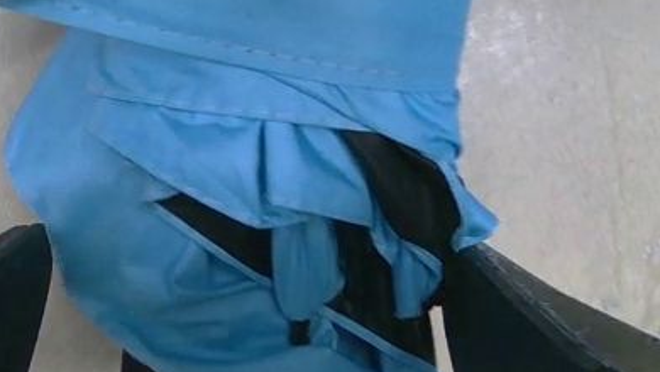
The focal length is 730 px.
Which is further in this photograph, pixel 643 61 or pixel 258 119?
pixel 643 61

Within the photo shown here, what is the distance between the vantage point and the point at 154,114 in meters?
0.12

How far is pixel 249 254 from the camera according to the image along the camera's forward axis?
124 millimetres

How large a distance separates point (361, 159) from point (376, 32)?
21 millimetres

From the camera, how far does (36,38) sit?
148 mm

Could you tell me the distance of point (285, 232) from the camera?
123 millimetres

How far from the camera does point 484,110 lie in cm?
17.9

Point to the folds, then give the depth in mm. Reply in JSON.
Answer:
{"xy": [364, 240], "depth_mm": 127}

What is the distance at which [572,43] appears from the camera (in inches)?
7.07

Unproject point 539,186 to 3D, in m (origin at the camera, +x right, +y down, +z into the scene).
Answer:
(0.052, 0.000, 0.190)

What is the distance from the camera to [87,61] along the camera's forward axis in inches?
4.72

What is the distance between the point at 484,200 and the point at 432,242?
0.07 meters

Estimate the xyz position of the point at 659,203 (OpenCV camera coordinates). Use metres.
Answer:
(0.087, 0.004, 0.201)

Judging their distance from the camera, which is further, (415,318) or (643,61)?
(643,61)

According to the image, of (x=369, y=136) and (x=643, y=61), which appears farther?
(x=643, y=61)

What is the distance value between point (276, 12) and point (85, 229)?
5.2cm

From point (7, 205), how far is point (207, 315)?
60 mm

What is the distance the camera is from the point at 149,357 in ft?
0.43
